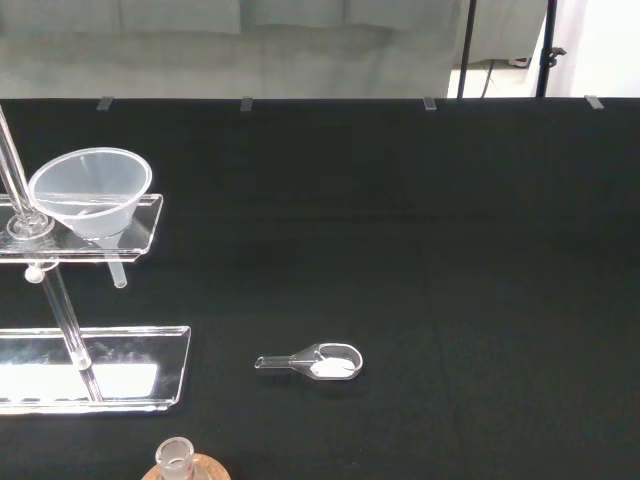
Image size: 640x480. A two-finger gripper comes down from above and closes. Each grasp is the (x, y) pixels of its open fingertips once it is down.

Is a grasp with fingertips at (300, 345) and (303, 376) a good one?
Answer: Yes

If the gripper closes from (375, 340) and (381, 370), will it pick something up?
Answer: No

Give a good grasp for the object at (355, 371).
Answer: [[324, 387], [343, 333]]

